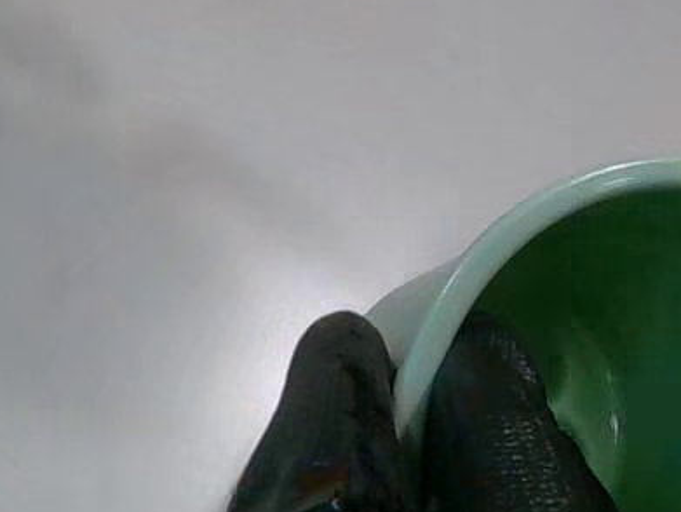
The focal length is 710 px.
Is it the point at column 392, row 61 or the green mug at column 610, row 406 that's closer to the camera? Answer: The green mug at column 610, row 406, by the look of it.
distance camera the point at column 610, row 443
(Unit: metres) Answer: It's roughly 0.153 metres from the lens.
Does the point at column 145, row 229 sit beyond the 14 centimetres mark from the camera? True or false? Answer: True
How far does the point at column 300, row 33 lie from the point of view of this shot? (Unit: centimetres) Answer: Estimated at 27.3 centimetres.
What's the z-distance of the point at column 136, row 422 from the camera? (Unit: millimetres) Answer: Somewhere near 185 millimetres.
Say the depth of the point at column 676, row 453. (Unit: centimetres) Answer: Depth: 13.5 centimetres.
